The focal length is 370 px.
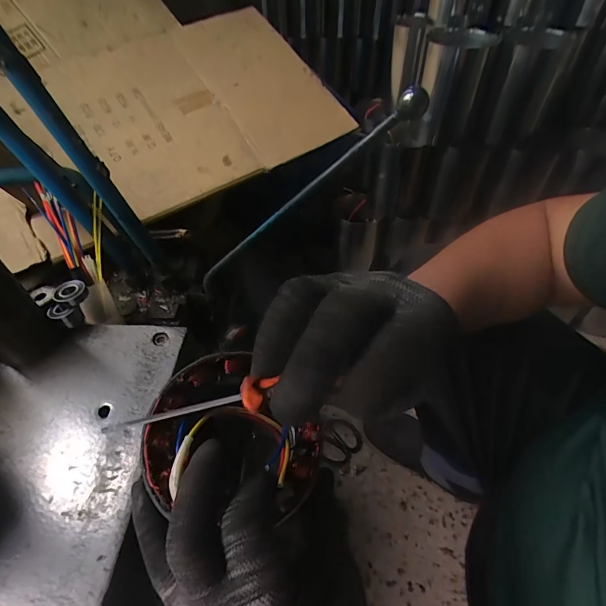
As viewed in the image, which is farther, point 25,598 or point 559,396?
point 559,396

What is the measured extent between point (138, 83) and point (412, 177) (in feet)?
2.048

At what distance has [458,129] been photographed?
739mm

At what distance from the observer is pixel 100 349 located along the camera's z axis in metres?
0.459

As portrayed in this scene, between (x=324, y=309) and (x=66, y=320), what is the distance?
43.5 centimetres

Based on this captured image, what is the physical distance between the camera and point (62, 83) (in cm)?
72.4

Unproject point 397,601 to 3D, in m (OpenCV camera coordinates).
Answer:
(0.164, 0.516, 0.647)

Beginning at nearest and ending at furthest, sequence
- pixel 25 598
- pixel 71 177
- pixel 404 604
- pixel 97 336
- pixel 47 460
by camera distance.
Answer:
1. pixel 25 598
2. pixel 47 460
3. pixel 97 336
4. pixel 71 177
5. pixel 404 604

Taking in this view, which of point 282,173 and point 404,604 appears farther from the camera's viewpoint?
point 282,173

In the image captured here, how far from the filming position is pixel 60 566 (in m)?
0.312

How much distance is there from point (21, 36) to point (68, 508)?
90.3 cm

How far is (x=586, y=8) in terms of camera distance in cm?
71.3

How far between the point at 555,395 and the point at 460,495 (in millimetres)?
418

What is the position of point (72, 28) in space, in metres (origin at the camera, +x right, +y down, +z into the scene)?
(-0.487, -0.582, 0.791)

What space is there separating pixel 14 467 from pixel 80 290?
211 mm

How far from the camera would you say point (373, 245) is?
0.930 metres

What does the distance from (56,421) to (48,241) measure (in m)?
0.354

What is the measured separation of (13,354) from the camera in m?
0.440

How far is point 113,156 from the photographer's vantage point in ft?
2.285

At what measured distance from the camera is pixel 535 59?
64.0 centimetres

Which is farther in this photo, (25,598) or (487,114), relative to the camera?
(487,114)

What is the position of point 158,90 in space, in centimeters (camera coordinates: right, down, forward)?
(-30.0, -44.1, 77.5)

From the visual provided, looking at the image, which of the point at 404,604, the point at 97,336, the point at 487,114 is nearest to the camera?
the point at 97,336
